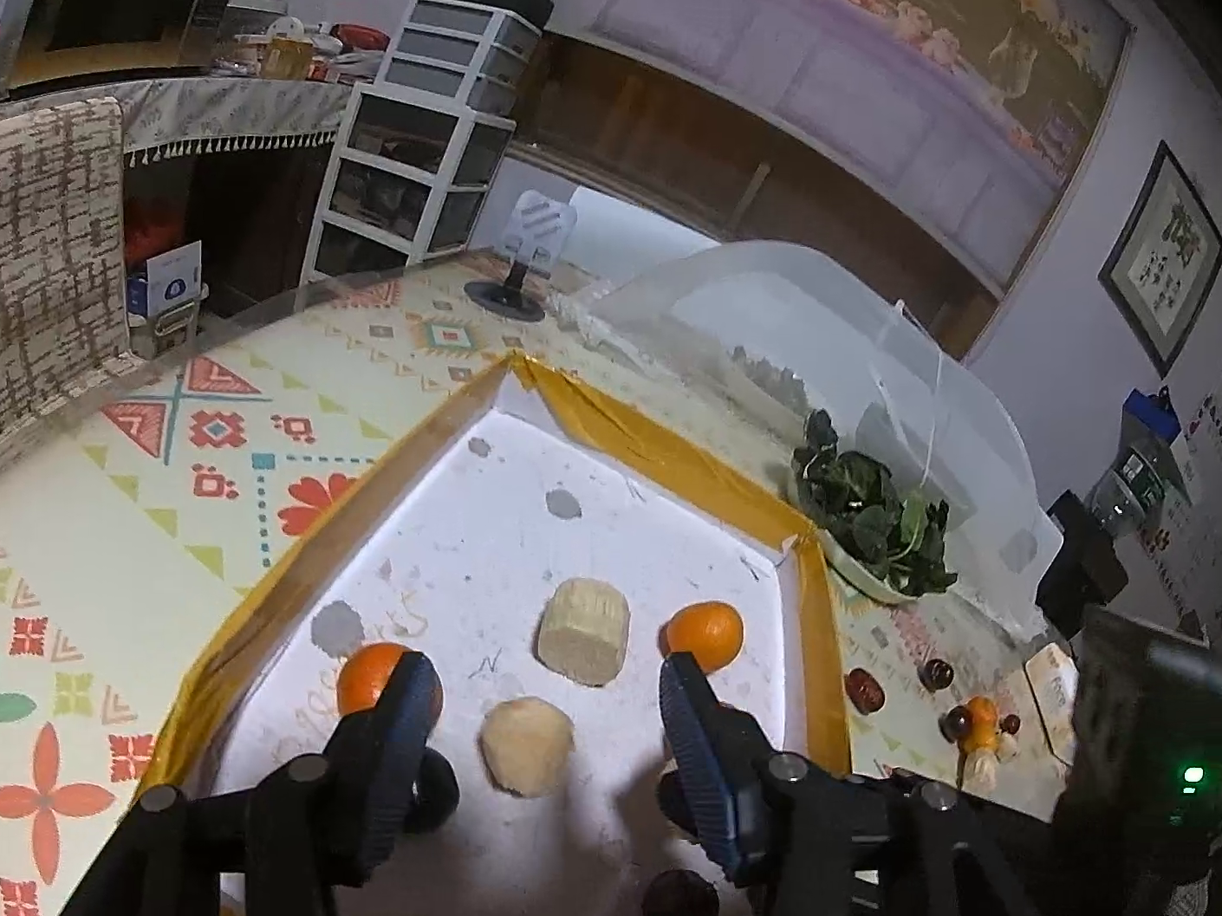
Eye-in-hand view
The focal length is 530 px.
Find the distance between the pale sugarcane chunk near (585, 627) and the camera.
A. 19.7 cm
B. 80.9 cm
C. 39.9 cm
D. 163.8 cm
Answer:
A
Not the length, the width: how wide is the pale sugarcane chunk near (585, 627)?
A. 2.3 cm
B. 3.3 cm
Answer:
B
